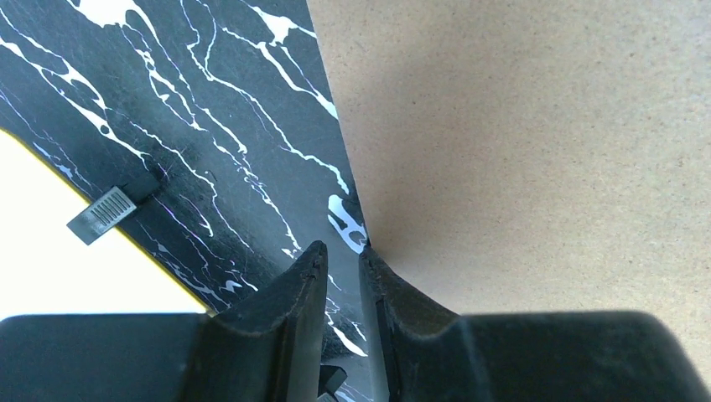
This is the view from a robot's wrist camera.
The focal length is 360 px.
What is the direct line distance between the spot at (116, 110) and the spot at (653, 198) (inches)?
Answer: 8 inches
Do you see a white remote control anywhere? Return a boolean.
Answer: False
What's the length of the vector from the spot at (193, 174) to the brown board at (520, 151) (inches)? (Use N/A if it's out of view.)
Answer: 5 inches
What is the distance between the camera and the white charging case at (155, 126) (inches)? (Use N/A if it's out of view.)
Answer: N/A
